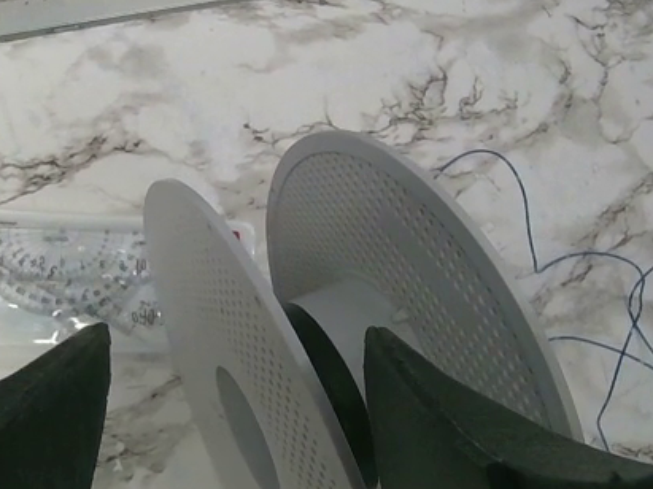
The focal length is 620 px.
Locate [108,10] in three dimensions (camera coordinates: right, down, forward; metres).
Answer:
(-0.129, -0.139, 0.361)

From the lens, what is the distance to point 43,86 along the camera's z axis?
33.3 centimetres

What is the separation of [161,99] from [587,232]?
0.299 meters

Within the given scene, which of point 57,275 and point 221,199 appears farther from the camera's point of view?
point 221,199

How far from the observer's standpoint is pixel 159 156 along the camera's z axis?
1.143ft

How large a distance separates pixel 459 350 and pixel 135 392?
0.191 m

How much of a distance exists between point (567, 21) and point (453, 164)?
163 mm

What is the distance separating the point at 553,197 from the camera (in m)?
0.443

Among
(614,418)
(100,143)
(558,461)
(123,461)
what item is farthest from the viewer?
(614,418)

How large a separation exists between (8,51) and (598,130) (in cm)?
39.8

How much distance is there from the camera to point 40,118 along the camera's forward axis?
32.9cm

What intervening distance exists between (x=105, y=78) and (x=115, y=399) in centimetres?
18.0

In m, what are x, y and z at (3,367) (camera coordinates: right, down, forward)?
(-0.161, 0.061, 0.294)

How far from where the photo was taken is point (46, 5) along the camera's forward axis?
34.8 centimetres

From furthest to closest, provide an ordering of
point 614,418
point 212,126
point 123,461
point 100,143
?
1. point 614,418
2. point 212,126
3. point 100,143
4. point 123,461

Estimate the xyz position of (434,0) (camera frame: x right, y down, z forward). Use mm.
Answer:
(74, -169, 445)

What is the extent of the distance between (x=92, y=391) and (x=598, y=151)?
1.409ft

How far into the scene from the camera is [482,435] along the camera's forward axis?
0.274 feet

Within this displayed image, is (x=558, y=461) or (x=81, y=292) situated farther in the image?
(x=81, y=292)

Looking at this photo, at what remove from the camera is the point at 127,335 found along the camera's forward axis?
318 mm

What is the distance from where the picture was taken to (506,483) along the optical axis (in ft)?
0.208

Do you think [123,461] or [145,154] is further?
[145,154]

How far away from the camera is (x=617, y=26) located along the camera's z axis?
50.3cm
